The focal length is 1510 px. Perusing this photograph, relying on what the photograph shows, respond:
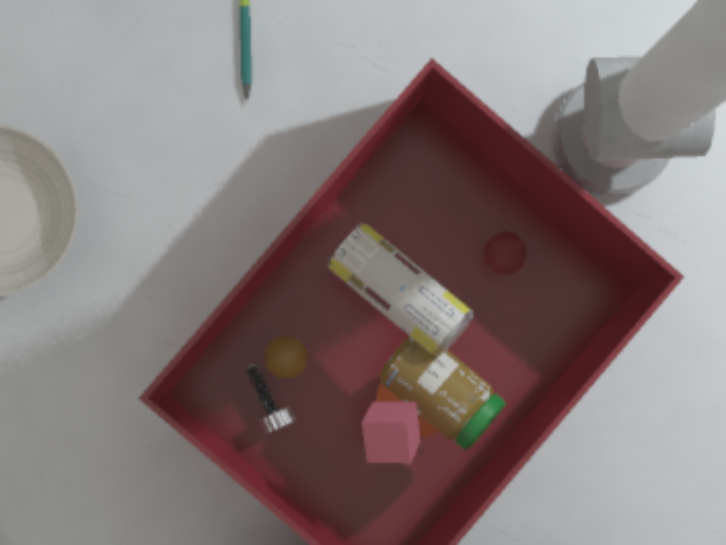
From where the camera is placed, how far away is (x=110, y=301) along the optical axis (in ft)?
4.96

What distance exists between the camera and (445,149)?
60.01 inches

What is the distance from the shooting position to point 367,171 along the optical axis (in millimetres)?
1521

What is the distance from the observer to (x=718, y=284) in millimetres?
1525

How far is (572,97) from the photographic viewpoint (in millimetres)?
1498

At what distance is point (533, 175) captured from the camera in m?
1.44
